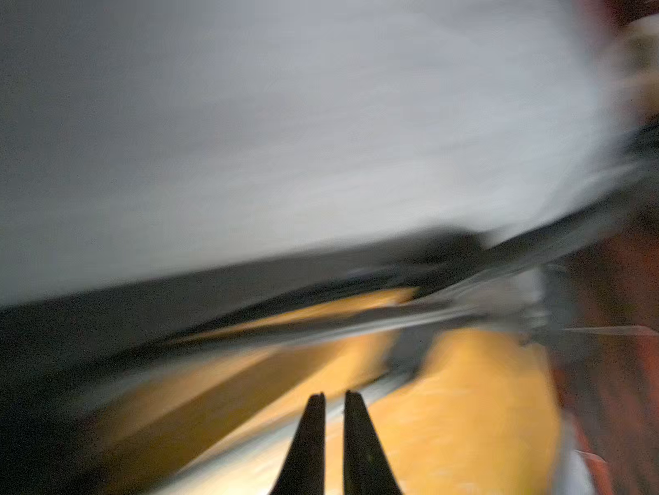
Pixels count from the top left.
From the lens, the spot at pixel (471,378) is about 0.29 metres away.
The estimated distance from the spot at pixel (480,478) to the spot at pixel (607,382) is 0.44 metres.
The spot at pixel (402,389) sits 0.21 metres from the camera.
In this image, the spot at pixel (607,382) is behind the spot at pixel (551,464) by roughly 0.10 metres.
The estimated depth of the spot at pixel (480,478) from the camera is 0.26 metres.
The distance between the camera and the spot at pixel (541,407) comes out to 0.43 metres.
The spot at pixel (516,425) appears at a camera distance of 0.35 metres.
